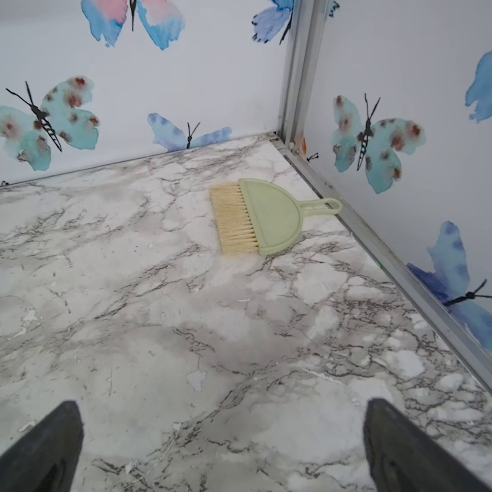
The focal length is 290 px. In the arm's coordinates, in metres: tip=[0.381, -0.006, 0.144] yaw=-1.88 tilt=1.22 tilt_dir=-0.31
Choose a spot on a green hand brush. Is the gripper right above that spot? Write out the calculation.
Green hand brush: at (258, 213)
Spot straight below the gripper: (216, 484)
Offset right in the image ≈ 0.048 m
Offset up in the image ≈ 0.241 m
Image right, in the arm's axes = (cos(yaw), sin(yaw)) = (cos(-1.88), sin(-1.88)) = (-0.304, -0.953)
Image up, in the arm's axes = (-sin(yaw), cos(yaw)) = (0.953, -0.304)
Move = offset right × image right + offset up × image up = 0.048 × (-0.304, -0.953) + 0.241 × (0.953, -0.304) = (0.215, -0.119) m
Target = tip + move = (0.381, -0.006) + (0.215, -0.119) = (0.596, -0.125) m
Length of the move = √(0.215² + (-0.119)²) = 0.246 m
Lined up (within 0.02 m)? 0.246 ≥ 0.02, so no
